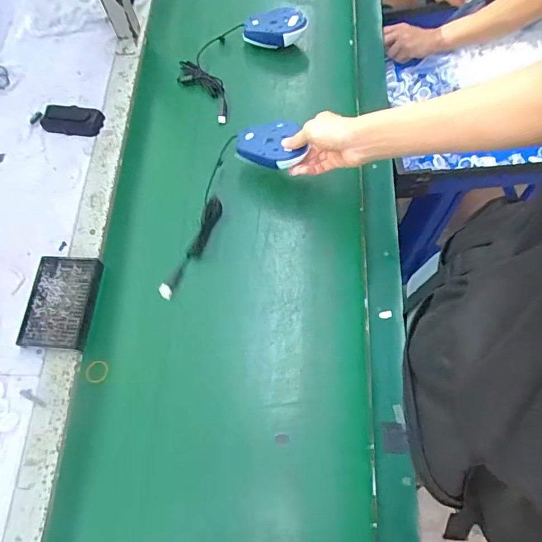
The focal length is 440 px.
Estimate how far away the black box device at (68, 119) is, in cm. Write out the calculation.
Edges: (42, 116), (103, 125)
Physical size ≈ 11.0 cm
Size in the image = √((103 - 42)² + (125 - 116)²) = 62 px
Depth = focal length × physical size / size in the image = 440 × 11.0 / 62 = 78.1 cm
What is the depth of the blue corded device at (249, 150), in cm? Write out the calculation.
Edges: (304, 147), (161, 297)
Physical size ≈ 30.6 cm
Size in the image = √((304 - 161)² + (297 - 147)²) = 207 px
Depth = focal length × physical size / size in the image = 440 × 30.6 / 207 = 65.0 cm
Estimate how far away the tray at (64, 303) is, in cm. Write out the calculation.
Edges: (73, 258), (48, 347)
Physical size ≈ 13.7 cm
Size in the image = √((73 - 48)² + (347 - 258)²) = 92 px
Depth = focal length × physical size / size in the image = 440 × 13.7 / 92 = 65.5 cm
